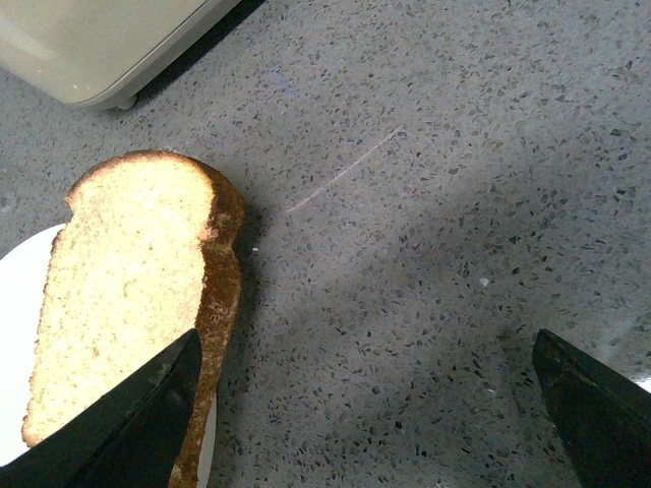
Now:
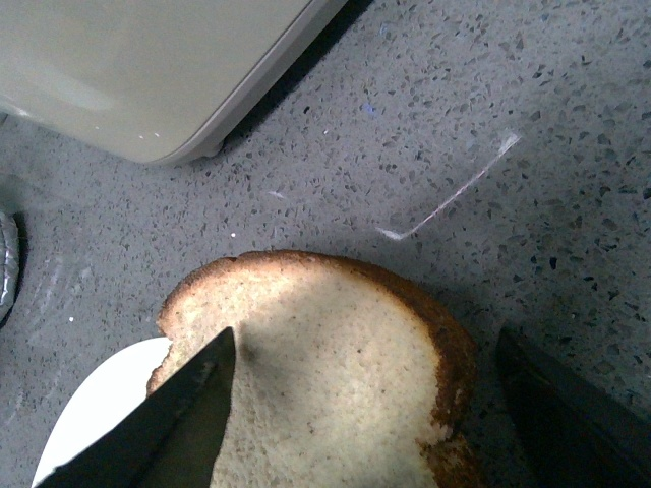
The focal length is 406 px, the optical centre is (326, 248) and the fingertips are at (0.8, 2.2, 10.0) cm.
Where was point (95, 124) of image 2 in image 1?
[38, 68]
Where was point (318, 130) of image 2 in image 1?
[200, 97]
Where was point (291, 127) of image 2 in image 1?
[183, 94]
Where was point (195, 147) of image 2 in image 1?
[111, 97]
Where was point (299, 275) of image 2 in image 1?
[156, 162]
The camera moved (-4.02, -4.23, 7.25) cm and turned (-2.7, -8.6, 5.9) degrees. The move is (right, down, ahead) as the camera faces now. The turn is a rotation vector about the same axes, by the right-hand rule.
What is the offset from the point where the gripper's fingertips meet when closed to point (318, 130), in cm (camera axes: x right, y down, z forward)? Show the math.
Same point in image 1: (200, 97)
Lens distortion: small
Without the rotation = (200, 97) rotated by (2.7, 8.6, -5.9) degrees = (247, 91)
Disparity in x = 247 - 318 = -71 px
Pixels from centre = 247 - 326 = -79 px
Depth = (focal length × move right - pixels from centre × move ahead) / disparity = (406 × (-4.02) - (-79) × 7.25) / (-71) = (-1632.12 - (-572.75)) / (-71) = -1059.37 / (-71) = 14.9 cm
Right of the camera = (x - centre x) × depth / focal length = (318 - 326) × 14.9 / 406 = -0.3 cm
Down from the camera = (y - centre y) × depth / focal length = (130 - 248) × 14.9 / 406 = -4.3 cm
From the fingertips = (right, down, depth) - fingertips = (-0.3, -4.3, 14.9) - (0.8, 2.2, 10.0) = (-1.1, -6.5, 4.9) cm
Would closing now pinch that exact spot? no
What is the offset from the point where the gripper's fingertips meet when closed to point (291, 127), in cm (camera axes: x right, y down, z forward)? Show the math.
Same point in image 1: (183, 94)
Lens distortion: small
Without the rotation = (183, 94) rotated by (2.7, 8.6, -5.9) degrees = (231, 91)
Disparity in x = 231 - 291 = -60 px
Pixels from centre = 231 - 326 = -95 px
Depth = (focal length × move right - pixels from centre × move ahead) / disparity = (406 × (-4.02) - (-95) × 7.25) / (-60) = (-1632.12 - (-688.75)) / (-60) = -943.37 / (-60) = 15.7 cm
Right of the camera = (x - centre x) × depth / focal length = (291 - 326) × 15.7 / 406 = -1.4 cm
Down from the camera = (y - centre y) × depth / focal length = (127 - 248) × 15.7 / 406 = -4.7 cm
From the fingertips = (right, down, depth) - fingertips = (-1.4, -4.7, 15.7) - (0.8, 2.2, 10.0) = (-2.2, -6.9, 5.7) cm
Would closing now pinch that exact spot? no
